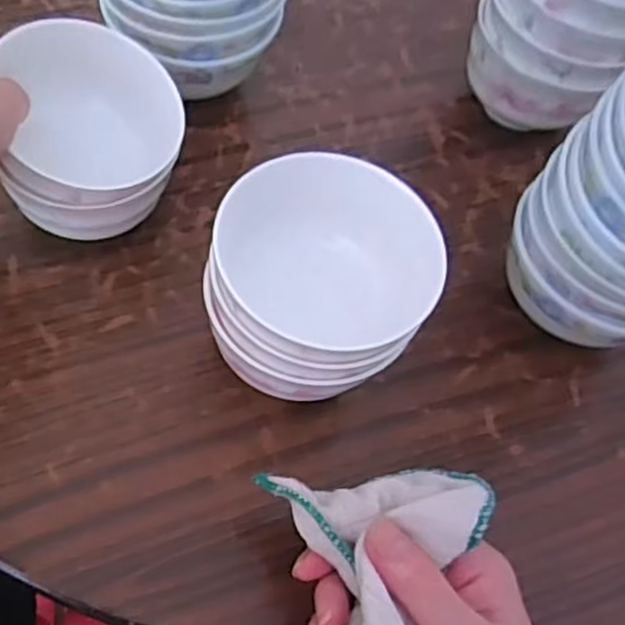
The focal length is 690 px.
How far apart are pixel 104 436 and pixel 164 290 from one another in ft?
0.328

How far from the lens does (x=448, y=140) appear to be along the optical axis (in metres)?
0.539

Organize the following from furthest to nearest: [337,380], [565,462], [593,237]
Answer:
[565,462] > [593,237] > [337,380]

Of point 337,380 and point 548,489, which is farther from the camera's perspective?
point 548,489

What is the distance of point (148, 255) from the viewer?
42.6 centimetres

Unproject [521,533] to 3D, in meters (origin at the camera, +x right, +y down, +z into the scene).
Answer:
(0.112, 0.125, 0.396)

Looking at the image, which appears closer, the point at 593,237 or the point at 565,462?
the point at 593,237

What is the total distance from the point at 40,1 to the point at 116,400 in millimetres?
326

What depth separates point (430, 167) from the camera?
0.522 metres

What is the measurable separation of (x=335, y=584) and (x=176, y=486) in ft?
0.327

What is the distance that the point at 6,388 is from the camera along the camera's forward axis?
0.358 meters

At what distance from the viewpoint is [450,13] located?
0.605 m

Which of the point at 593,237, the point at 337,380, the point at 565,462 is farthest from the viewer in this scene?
the point at 565,462

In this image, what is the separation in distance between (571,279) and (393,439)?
11.7 centimetres

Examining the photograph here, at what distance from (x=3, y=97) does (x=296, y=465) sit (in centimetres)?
23.0

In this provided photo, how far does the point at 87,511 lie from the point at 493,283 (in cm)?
29.0

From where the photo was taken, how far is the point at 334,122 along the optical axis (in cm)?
52.6

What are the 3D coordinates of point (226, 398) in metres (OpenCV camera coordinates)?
(-0.049, 0.050, 0.387)

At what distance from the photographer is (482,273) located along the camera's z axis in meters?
0.482

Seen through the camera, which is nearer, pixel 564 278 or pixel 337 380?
pixel 337 380

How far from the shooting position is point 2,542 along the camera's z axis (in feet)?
1.014

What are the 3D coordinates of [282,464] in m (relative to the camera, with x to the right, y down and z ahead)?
(-0.017, 0.084, 0.373)

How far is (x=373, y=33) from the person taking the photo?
0.582 metres
